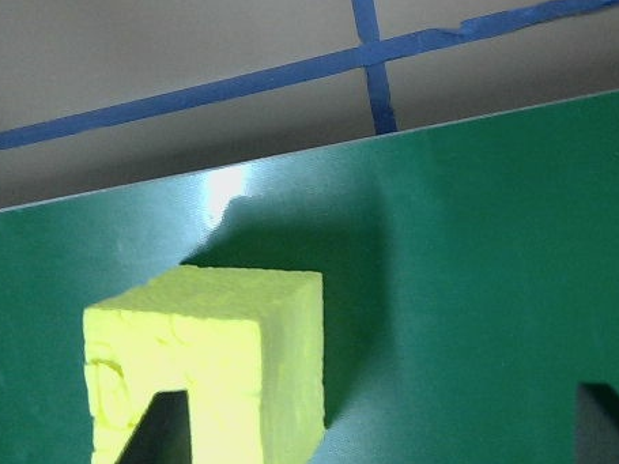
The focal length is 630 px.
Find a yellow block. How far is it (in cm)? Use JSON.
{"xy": [226, 335], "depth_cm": 18.9}
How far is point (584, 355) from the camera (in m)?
0.212
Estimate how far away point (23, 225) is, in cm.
27.1
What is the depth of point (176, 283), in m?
0.228
